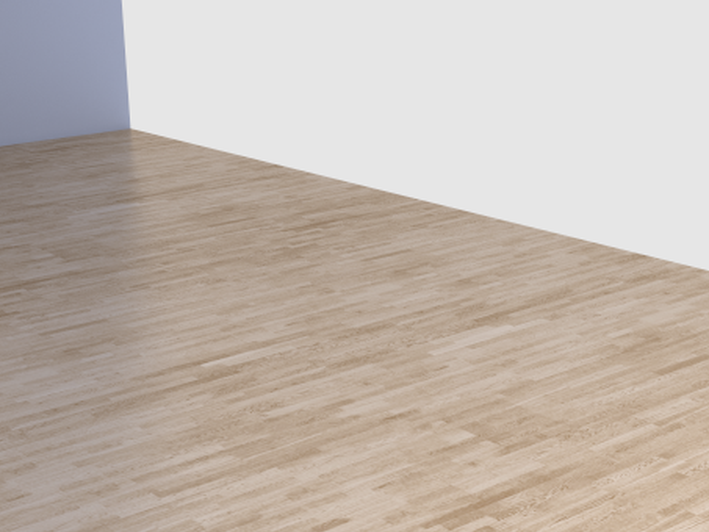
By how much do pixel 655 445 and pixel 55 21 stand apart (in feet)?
15.5

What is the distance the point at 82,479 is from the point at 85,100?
4.37 meters

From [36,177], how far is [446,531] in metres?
3.87

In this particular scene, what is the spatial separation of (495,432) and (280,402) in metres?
0.54

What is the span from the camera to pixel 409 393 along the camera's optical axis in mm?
3318

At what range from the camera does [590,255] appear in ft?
14.5

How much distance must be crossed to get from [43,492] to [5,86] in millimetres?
4256

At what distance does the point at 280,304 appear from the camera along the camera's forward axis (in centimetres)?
408

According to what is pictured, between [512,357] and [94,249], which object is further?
[94,249]

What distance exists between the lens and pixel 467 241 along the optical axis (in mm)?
4679

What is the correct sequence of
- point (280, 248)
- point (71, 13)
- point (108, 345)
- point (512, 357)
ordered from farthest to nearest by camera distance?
point (71, 13), point (280, 248), point (108, 345), point (512, 357)

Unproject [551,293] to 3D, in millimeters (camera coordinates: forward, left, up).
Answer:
(4048, -577, -81)

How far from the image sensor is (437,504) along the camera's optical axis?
2725 millimetres

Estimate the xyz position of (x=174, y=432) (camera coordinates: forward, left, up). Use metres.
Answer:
(3.16, 0.39, -0.36)

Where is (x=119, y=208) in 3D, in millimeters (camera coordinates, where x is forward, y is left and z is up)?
(5400, 886, 222)

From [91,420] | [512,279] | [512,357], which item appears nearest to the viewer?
[91,420]

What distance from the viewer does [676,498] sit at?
268 cm

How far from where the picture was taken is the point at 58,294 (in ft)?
14.0

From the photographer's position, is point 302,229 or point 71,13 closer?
point 302,229

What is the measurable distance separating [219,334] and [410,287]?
645 mm

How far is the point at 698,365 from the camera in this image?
3.39 m

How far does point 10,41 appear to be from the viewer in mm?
6777

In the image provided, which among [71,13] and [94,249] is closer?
[94,249]
